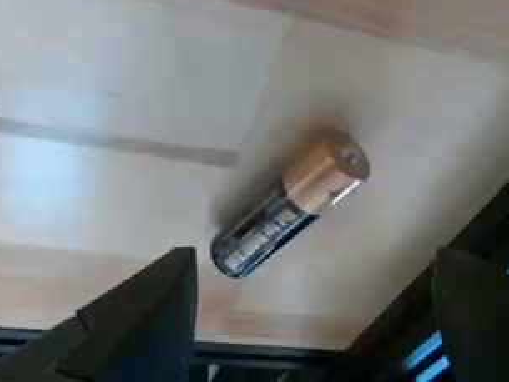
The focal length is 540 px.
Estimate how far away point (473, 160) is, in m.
0.13
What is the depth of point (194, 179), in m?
0.13
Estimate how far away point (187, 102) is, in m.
0.11
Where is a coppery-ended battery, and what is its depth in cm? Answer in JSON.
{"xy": [327, 170], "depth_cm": 12.3}
